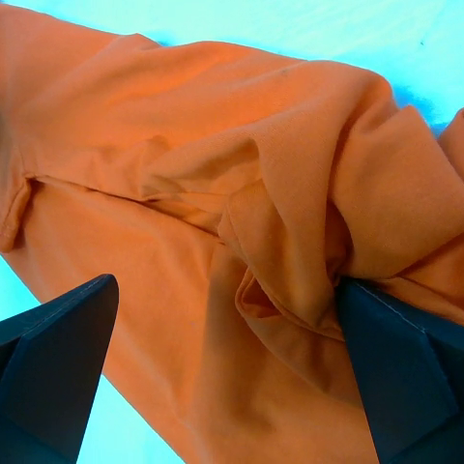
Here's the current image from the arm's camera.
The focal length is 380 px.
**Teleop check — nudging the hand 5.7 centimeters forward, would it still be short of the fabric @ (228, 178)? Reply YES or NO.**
NO

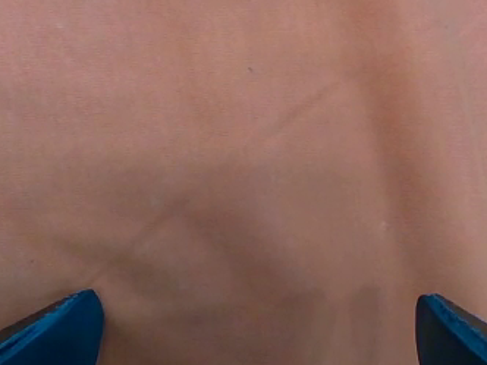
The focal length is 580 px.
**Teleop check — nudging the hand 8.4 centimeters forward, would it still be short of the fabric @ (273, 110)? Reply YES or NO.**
NO

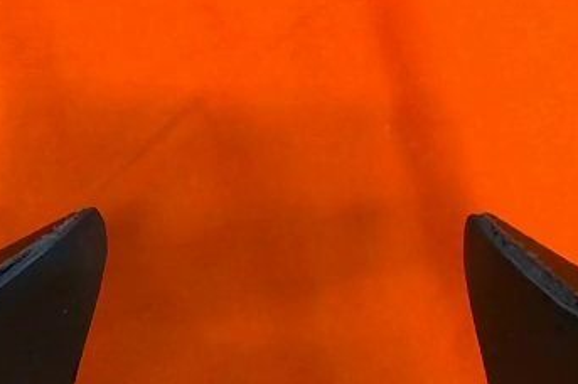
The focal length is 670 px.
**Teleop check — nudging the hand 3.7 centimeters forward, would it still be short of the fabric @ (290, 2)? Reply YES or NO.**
YES

